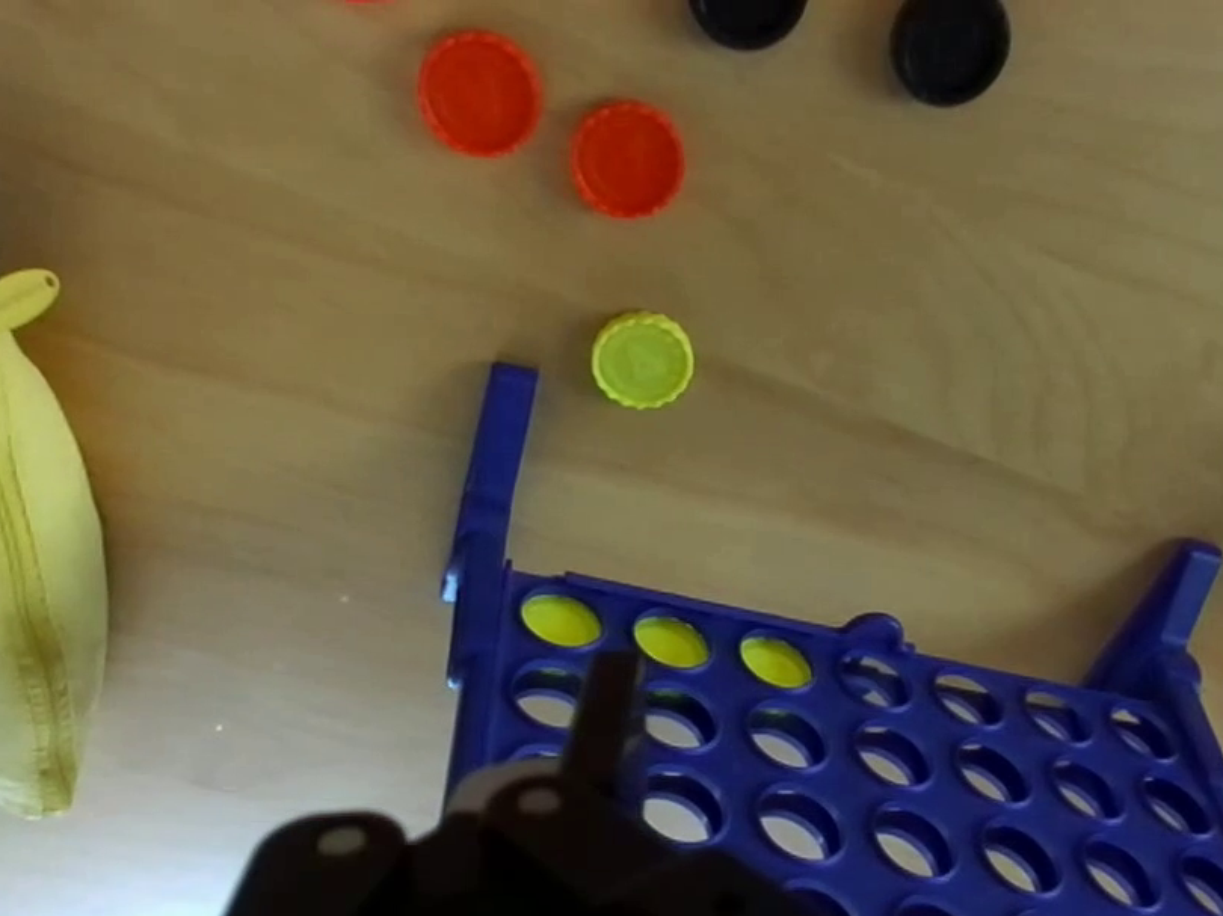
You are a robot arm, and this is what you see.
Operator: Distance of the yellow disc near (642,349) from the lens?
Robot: roughly 34.8 centimetres
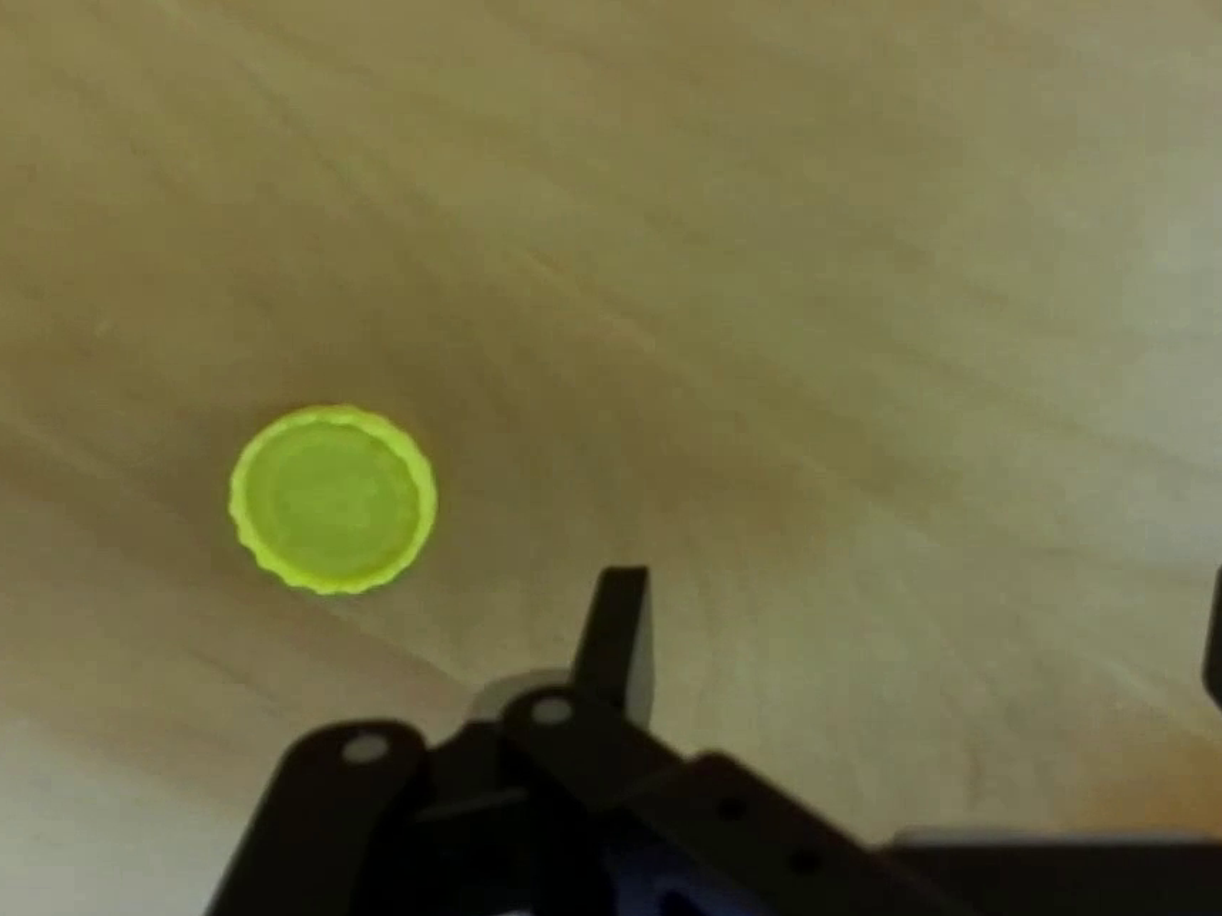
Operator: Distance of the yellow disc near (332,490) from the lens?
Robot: roughly 17.3 centimetres
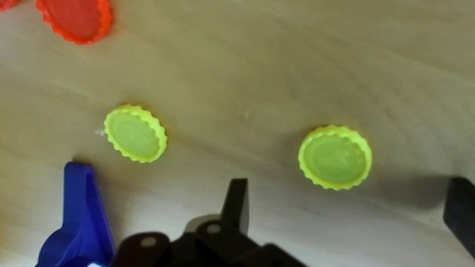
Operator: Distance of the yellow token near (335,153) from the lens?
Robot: roughly 16.1 centimetres
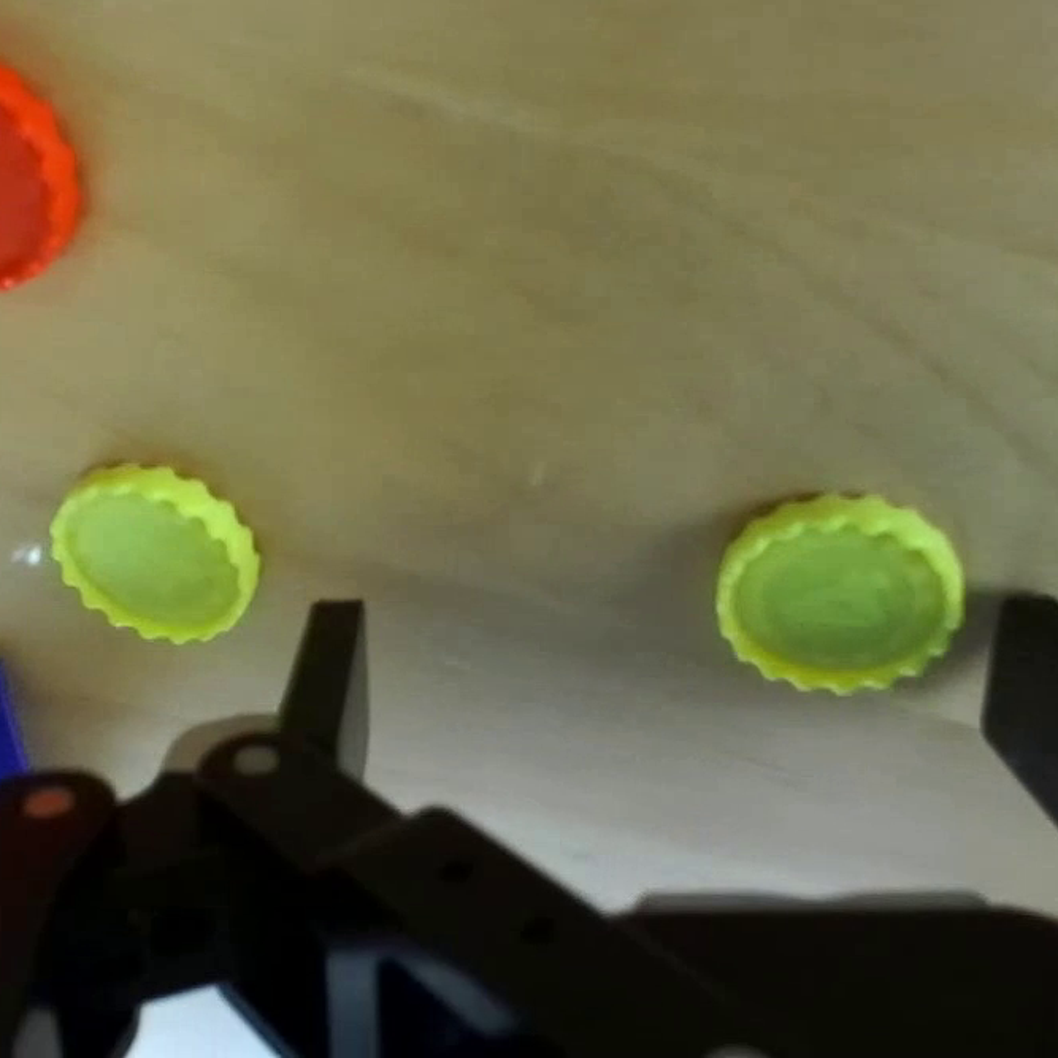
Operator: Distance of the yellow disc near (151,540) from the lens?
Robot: roughly 17.6 centimetres
